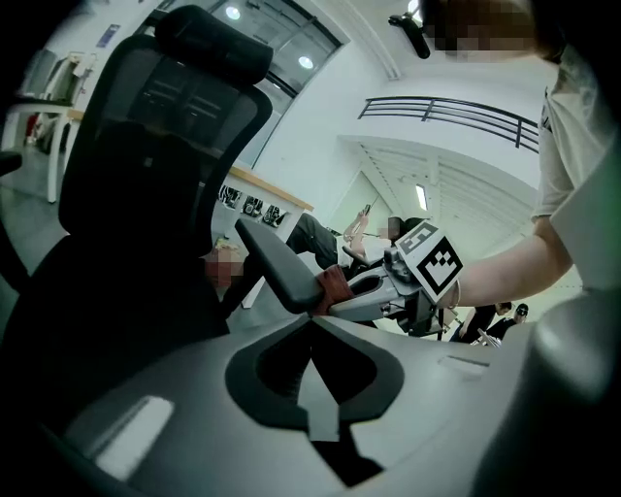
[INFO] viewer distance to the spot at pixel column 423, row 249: 0.14 meters
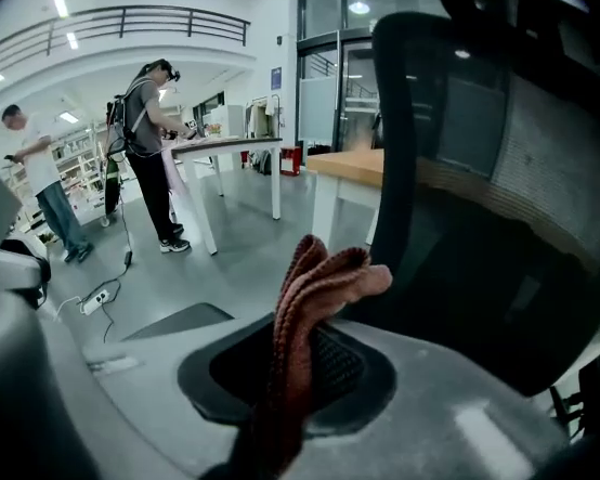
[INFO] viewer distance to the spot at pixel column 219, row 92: 3.38 meters
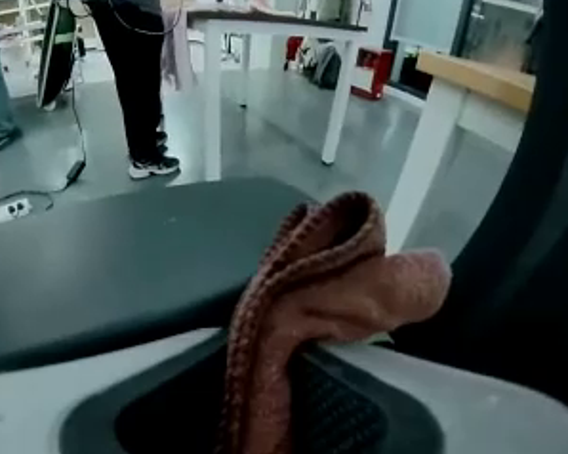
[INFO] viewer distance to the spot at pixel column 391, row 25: 2.77 meters
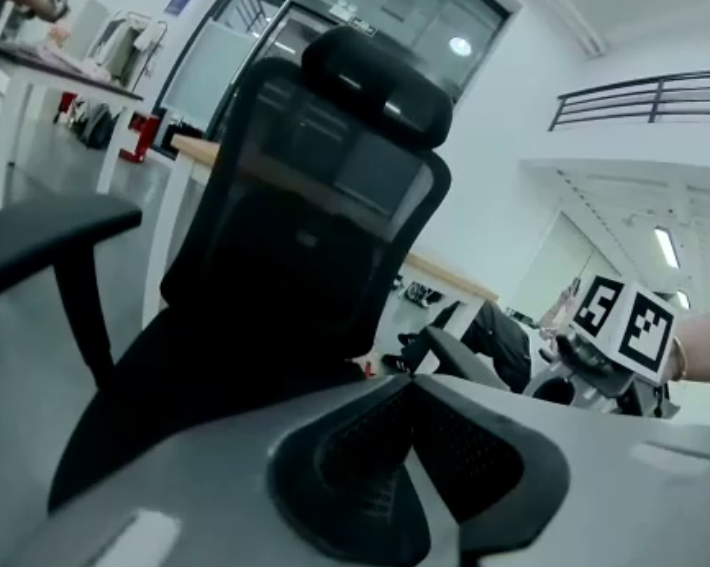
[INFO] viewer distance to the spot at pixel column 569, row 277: 3.59 meters
